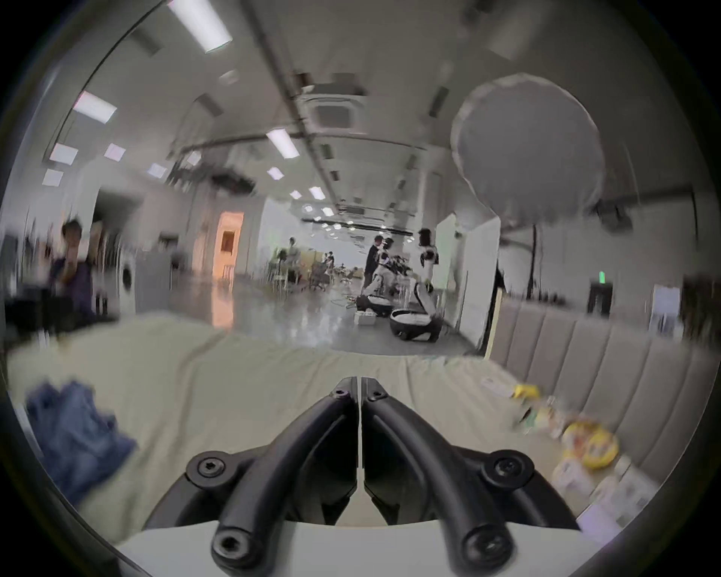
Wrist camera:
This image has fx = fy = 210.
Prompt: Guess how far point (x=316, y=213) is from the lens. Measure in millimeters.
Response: ~5687 millimeters

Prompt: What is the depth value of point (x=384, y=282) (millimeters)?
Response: ~3988 millimeters

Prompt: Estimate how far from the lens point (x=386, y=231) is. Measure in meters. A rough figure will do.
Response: ~5.70 meters

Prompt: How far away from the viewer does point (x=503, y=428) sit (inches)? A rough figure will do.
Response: ~17 inches

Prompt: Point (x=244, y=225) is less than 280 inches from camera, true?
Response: Yes

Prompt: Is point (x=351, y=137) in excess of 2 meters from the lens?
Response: Yes

